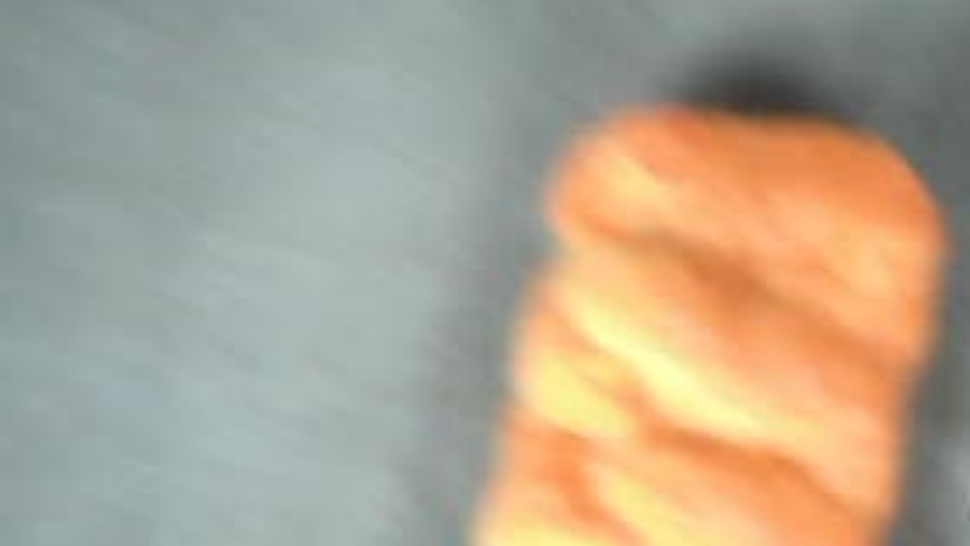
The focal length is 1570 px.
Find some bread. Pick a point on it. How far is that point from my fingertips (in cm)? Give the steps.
Where the fingertips would meet: pixel (415, 531), depth ≈ 12.3 cm
Bread: pixel (698, 491), depth ≈ 21.6 cm
Ahead = object depth - fingertip depth = 21.6 - 12.3 = 9.3 cm
Right of the fingertips ≈ 4.0 cm
Down from the fingertips ≈ 1.7 cm
Total distance = √(ahead² + right² + down²) = √(9.3² + 4.0² + 1.7²) = 10.3 cm
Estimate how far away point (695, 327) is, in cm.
22.1
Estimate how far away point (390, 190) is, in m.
0.279
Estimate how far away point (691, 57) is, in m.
0.265
